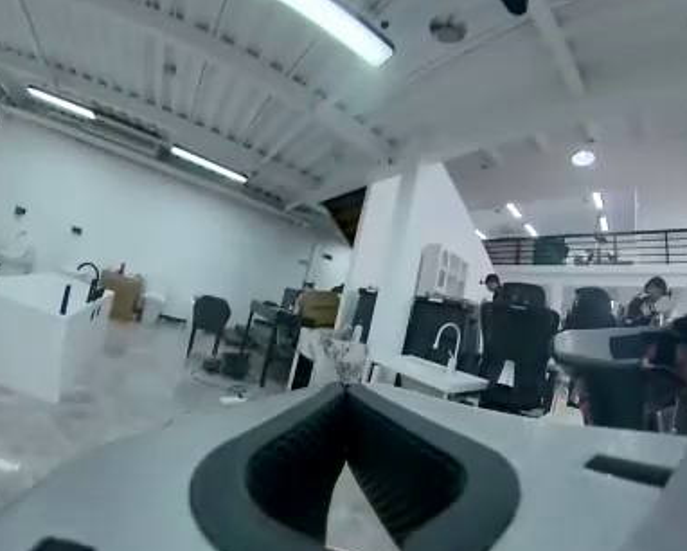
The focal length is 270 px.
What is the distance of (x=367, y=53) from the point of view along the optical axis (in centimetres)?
130.6

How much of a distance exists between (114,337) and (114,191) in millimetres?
2355

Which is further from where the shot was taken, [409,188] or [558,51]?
[409,188]

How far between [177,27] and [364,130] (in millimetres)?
1917

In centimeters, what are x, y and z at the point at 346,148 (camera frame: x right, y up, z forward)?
(3.6, 149.5, 299.4)

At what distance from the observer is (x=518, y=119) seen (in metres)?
1.715

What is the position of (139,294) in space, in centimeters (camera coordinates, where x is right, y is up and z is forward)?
(-307.2, -33.4, 352.9)

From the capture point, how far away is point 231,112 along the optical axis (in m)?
2.636

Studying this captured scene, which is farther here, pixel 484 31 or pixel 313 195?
pixel 313 195

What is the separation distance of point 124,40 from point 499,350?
158.31 inches

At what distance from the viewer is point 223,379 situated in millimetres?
2576

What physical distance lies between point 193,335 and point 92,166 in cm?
314.0

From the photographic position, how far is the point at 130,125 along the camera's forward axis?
2926 mm

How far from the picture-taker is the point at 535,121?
1.612 metres

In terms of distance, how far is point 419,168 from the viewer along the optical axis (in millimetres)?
2411

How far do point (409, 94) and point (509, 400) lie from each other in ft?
7.904

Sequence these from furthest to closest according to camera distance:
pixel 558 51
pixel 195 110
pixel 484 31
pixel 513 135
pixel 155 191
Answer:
pixel 155 191 > pixel 195 110 > pixel 513 135 > pixel 484 31 > pixel 558 51

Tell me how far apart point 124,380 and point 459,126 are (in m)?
3.567

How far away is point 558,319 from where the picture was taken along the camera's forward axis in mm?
1452

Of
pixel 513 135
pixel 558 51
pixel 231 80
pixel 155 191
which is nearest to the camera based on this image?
pixel 558 51

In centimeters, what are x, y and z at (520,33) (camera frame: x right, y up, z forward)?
(112.3, 147.9, 113.8)

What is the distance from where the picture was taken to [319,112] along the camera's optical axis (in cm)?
220.3

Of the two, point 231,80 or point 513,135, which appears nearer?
point 513,135
